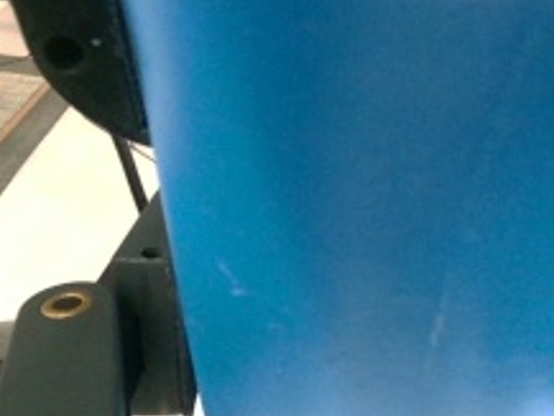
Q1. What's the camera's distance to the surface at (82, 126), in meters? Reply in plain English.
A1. Somewhere near 1.77 m.

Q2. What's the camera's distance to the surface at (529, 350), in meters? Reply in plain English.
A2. Its depth is about 0.06 m.

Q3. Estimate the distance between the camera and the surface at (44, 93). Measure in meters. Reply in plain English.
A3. The surface at (44, 93) sits about 1.92 m away.

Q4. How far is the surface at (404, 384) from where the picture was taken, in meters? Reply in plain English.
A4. 0.06 m from the camera.

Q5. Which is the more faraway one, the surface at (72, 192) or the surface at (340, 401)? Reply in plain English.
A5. My answer is the surface at (72, 192).

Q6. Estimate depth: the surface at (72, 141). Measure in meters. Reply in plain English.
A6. Somewhere near 1.71 m.

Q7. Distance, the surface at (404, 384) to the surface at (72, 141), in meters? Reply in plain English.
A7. ~1.78 m

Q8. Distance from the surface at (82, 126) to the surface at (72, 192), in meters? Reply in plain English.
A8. My estimate is 0.32 m.

